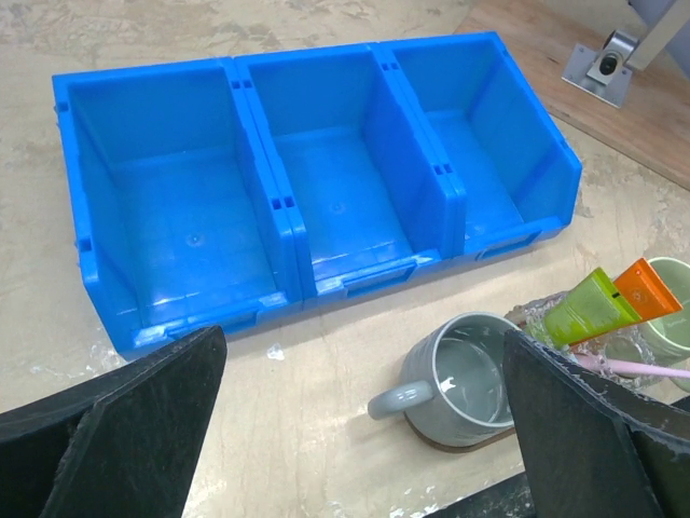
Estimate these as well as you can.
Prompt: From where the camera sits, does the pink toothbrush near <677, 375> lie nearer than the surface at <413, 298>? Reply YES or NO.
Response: YES

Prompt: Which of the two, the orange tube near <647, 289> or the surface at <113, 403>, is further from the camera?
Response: The orange tube near <647, 289>, it's more distant.

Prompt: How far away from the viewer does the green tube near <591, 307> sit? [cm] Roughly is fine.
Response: The camera is 34 cm from the green tube near <591, 307>.

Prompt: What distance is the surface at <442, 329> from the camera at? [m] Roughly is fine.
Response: I'd say 0.36 m.

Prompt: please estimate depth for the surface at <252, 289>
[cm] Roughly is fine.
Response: 47 cm.

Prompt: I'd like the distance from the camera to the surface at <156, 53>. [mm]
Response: 596 mm or so.

